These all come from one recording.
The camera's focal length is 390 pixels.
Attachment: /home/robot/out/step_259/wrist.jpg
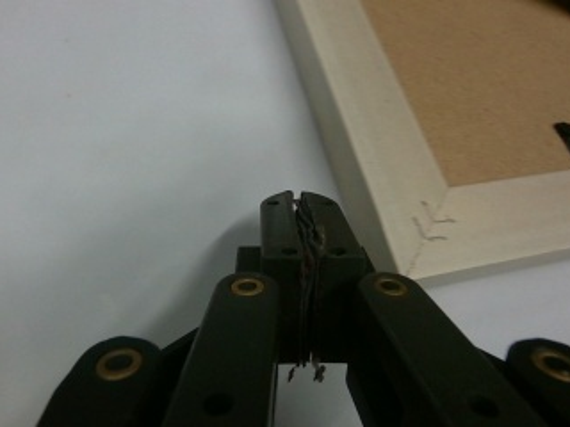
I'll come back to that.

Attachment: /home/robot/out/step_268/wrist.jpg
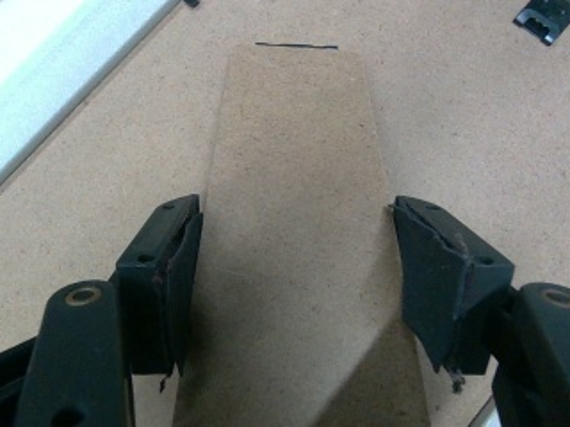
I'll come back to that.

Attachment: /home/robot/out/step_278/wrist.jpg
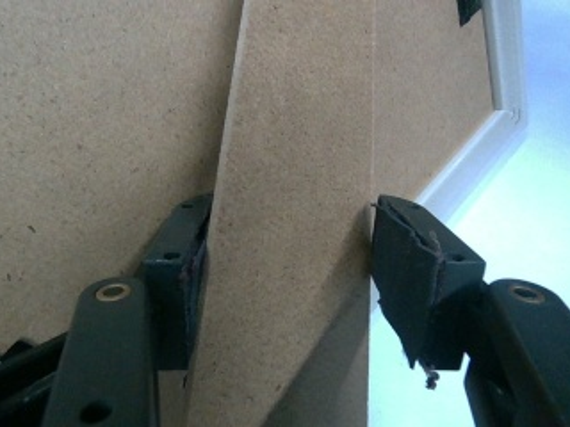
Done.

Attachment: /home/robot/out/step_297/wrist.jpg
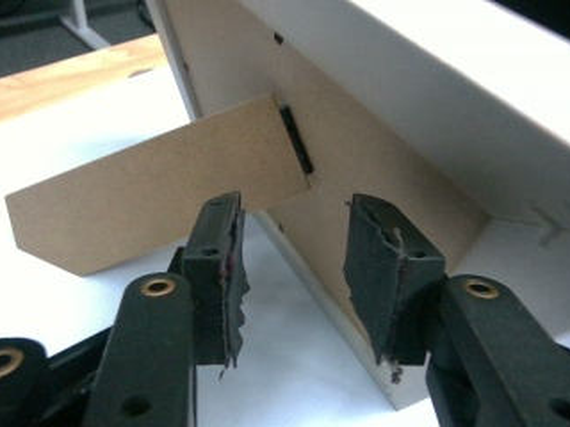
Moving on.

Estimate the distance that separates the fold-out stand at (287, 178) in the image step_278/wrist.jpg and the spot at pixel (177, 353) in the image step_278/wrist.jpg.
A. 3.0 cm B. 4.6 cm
B. 4.6 cm
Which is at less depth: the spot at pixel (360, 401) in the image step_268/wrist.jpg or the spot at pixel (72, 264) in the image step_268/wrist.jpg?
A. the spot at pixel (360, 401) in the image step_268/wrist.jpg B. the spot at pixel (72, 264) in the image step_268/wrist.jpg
A. the spot at pixel (360, 401) in the image step_268/wrist.jpg
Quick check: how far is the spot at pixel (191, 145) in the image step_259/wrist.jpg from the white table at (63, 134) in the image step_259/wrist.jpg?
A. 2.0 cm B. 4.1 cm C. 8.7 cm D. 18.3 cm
B. 4.1 cm
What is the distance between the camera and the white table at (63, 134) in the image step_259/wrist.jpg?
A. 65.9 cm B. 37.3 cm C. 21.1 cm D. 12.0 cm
D. 12.0 cm
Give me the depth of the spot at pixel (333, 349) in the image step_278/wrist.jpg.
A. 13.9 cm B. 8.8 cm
B. 8.8 cm
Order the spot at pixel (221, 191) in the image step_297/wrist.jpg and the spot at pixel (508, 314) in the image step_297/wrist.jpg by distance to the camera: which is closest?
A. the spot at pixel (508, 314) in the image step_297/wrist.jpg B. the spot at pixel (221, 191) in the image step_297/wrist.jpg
A. the spot at pixel (508, 314) in the image step_297/wrist.jpg
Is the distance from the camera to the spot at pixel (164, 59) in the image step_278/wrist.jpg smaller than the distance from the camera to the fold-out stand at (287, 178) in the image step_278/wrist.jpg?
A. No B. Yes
A. No
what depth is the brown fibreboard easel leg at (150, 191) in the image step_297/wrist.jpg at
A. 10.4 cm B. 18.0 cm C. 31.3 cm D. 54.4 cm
B. 18.0 cm
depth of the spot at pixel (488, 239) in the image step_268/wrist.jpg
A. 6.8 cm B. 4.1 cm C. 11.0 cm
C. 11.0 cm
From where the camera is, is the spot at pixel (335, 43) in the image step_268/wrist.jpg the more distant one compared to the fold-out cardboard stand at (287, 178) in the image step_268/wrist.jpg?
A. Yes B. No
A. Yes
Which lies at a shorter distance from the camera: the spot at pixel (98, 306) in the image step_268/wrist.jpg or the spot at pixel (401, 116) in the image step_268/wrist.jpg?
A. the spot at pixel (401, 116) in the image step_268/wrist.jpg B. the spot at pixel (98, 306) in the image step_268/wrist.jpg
B. the spot at pixel (98, 306) in the image step_268/wrist.jpg
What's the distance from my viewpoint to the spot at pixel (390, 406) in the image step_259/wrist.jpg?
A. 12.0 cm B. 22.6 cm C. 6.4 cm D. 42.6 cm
C. 6.4 cm
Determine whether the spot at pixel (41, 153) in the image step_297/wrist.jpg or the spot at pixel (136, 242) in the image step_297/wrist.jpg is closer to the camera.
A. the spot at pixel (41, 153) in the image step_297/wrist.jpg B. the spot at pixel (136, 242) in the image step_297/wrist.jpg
B. the spot at pixel (136, 242) in the image step_297/wrist.jpg
